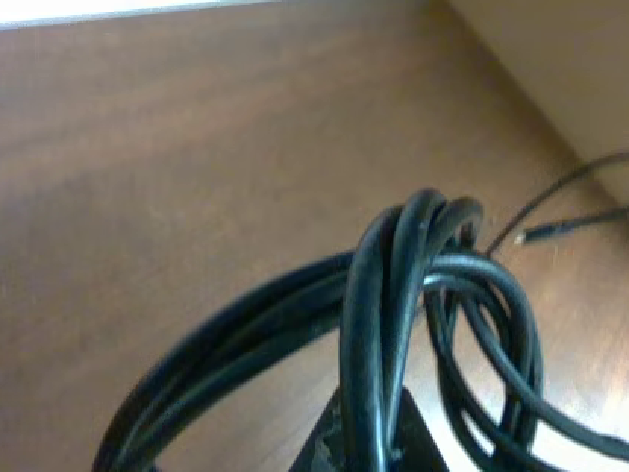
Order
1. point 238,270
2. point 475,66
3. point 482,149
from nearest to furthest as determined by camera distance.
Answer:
1. point 238,270
2. point 482,149
3. point 475,66

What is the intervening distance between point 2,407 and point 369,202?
348mm

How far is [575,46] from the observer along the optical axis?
77.0 cm

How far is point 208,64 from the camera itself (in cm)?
51.5

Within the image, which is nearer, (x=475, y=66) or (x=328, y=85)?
(x=328, y=85)

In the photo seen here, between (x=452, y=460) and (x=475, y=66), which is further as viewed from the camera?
(x=475, y=66)

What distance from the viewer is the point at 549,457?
469 mm

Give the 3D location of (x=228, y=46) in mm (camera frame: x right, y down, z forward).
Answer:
(-90, -202, 541)

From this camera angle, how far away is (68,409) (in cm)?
32.1

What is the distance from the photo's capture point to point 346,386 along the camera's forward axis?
0.236 feet

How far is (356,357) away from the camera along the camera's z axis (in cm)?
7.3

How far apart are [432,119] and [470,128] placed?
73mm

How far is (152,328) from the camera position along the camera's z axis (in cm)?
36.6

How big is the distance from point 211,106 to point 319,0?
0.281 meters

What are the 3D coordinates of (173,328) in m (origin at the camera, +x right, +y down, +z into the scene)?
(-0.100, 0.067, 0.372)

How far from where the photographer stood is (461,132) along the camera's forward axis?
0.675 meters

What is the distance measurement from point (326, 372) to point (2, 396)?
0.703 feet

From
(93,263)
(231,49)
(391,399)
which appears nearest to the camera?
(391,399)

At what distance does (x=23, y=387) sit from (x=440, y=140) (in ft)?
1.702

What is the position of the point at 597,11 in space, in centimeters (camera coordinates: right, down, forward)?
(45.0, -35.9, 72.8)

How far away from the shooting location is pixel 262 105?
0.522 meters

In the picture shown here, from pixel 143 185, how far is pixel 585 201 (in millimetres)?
674

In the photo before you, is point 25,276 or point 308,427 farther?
point 308,427
